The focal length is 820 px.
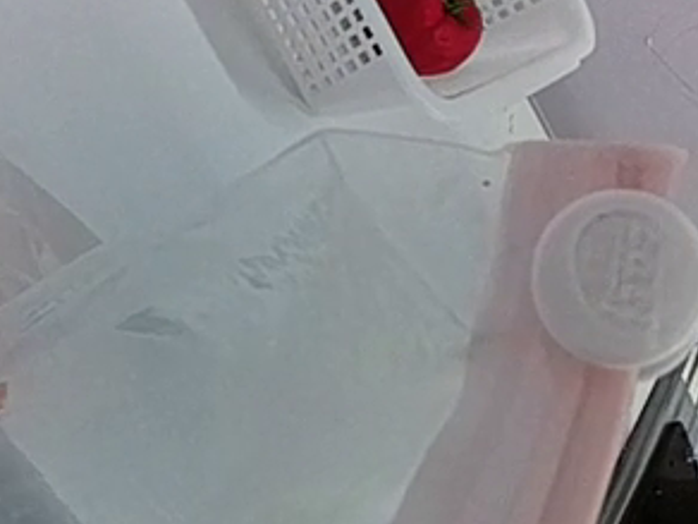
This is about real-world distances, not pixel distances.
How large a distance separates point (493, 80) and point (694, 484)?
0.390 meters

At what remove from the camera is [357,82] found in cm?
44.1

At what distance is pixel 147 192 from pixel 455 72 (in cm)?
22.8

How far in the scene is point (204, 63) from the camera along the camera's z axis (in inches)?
17.80

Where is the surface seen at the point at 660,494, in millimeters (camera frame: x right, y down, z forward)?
(272, 193, 648)

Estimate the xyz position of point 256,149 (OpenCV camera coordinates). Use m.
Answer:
(-0.052, -0.065, 0.463)

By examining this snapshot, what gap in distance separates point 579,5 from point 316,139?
24.4 cm

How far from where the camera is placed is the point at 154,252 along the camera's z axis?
39.6cm

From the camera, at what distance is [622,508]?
0.629m

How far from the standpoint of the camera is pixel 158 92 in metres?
0.426

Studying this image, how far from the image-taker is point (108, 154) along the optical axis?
39.4 cm

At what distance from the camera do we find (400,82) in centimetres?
40.7

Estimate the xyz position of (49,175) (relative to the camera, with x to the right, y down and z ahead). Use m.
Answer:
(-0.142, -0.043, 0.369)

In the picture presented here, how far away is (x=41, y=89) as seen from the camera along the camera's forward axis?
1.236 feet

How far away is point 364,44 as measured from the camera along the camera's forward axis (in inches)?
16.50
